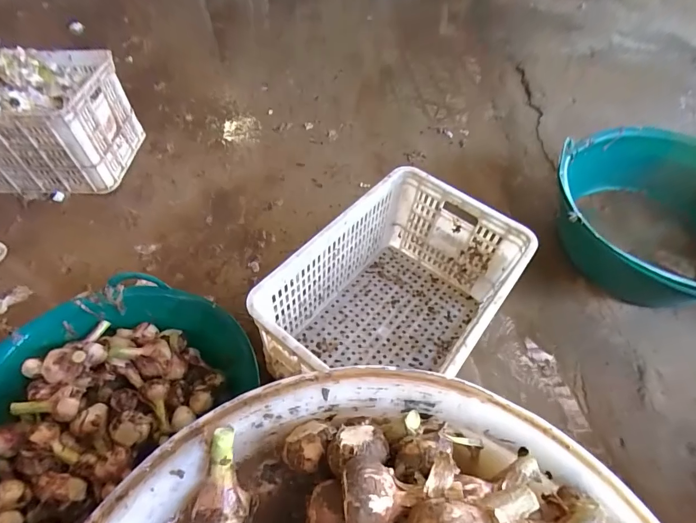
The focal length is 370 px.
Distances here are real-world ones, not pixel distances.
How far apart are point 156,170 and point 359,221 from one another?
97.2 centimetres

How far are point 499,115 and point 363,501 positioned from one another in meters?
1.687

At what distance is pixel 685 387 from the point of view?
862 mm

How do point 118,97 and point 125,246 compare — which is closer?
point 125,246

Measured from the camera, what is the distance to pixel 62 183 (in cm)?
124.4

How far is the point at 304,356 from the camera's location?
1.987 ft

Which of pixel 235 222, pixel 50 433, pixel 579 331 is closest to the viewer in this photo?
pixel 50 433

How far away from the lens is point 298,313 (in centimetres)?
88.3

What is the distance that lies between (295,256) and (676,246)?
107.9 centimetres

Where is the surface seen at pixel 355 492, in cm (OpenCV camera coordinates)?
(0.6, 18.6, 30.2)

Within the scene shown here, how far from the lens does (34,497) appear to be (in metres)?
0.657

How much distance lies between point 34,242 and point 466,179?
1.463 meters

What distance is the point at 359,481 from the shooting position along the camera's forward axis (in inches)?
12.05

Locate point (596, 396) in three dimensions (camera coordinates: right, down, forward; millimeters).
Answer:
(588, 320, 886)

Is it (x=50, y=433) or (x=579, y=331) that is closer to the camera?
(x=50, y=433)

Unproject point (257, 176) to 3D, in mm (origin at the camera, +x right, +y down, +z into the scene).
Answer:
(-327, -310, 1359)

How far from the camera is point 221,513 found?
36.5 centimetres

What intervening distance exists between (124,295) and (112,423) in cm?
27.6

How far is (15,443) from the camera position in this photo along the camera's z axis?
68.1 centimetres

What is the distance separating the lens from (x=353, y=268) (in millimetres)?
1022

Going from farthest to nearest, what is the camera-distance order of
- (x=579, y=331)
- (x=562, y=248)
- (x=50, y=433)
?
(x=562, y=248), (x=579, y=331), (x=50, y=433)

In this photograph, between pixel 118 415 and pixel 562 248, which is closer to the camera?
pixel 118 415

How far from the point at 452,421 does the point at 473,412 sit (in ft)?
0.082
